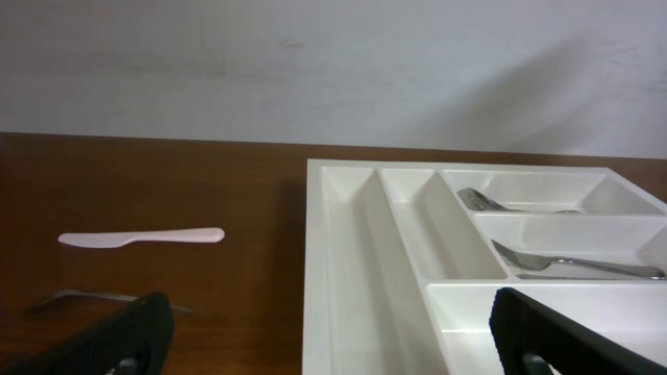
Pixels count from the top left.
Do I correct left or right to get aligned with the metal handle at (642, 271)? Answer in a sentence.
Compared with the jaws, the metal handle at (642, 271) is off to the right.

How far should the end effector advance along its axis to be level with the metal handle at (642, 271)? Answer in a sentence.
To be level with the metal handle at (642, 271), the gripper must still advance 222 millimeters.

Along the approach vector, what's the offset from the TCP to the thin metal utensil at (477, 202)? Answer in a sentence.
Looking down the gripper's axis, the fingertips are behind the thin metal utensil at (477, 202) by 320 millimeters.

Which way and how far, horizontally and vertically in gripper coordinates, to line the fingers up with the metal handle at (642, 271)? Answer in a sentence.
Aligning the claw with the metal handle at (642, 271) in the gripper's frame takes 340 millimeters to the right and 173 millimeters down.

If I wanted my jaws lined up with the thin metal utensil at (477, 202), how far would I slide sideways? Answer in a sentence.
The lateral shift required before the jaws line up with the thin metal utensil at (477, 202) is 189 millimeters to the right.

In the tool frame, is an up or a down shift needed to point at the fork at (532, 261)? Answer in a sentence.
In the tool frame, pointing straight at the fork at (532, 261) requires the gripper to move down.

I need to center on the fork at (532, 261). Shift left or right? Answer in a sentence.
For alignment with the fork at (532, 261), the direction of travel is right.

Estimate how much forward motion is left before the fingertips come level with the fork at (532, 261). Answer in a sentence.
Along the tool axis, the fork at (532, 261) sits beyond the tool tip by 226 millimeters.

